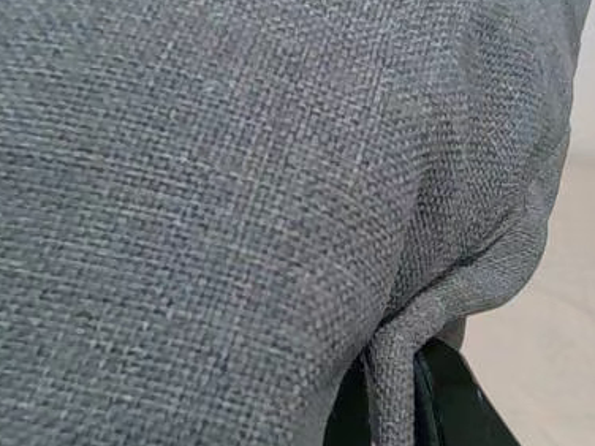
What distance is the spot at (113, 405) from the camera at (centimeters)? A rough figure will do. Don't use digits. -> six centimetres
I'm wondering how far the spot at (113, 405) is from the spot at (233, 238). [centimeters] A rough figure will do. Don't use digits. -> two centimetres
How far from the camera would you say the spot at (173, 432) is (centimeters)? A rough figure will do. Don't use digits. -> six centimetres
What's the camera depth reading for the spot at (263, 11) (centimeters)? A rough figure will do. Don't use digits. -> seven centimetres
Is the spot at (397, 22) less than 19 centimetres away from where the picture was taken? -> yep
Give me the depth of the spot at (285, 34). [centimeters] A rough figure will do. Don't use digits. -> seven centimetres
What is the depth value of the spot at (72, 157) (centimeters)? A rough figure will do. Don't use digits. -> six centimetres
